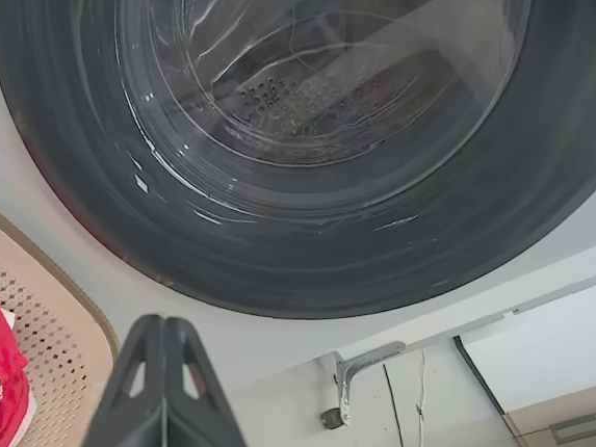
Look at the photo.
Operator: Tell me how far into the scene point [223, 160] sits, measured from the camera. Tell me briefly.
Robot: Maybe 0.470 m.
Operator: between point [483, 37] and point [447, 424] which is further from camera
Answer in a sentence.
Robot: I'd go with point [447, 424].
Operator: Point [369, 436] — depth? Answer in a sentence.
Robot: It's roughly 1.492 m from the lens.
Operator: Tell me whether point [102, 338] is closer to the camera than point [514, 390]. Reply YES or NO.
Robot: YES
